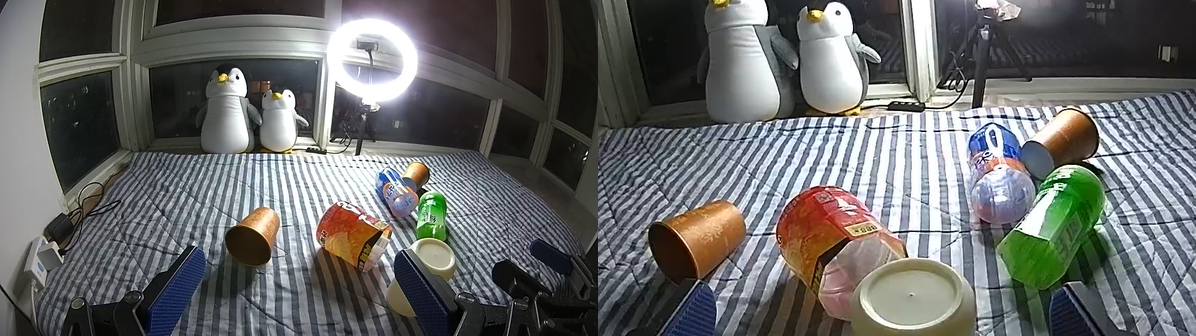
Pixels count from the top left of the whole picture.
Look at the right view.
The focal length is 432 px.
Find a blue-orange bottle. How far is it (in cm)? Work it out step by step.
Location: (994, 181)
Edge pixels: (969, 177), (1029, 173)
Size in pixels = √((1029 − 969)² + (177 − 173)²) = 60 px
Physical size ≈ 6.1 cm
Distance = focal length × physical size / size in pixels = 432 × 6.1 / 60 = 43.9 cm
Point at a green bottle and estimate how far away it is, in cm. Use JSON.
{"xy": [1054, 230], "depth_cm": 32.6}
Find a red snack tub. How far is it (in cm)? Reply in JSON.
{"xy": [838, 237], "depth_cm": 31.3}
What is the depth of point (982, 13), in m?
0.696
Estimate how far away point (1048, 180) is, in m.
0.395
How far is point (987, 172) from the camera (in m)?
0.421
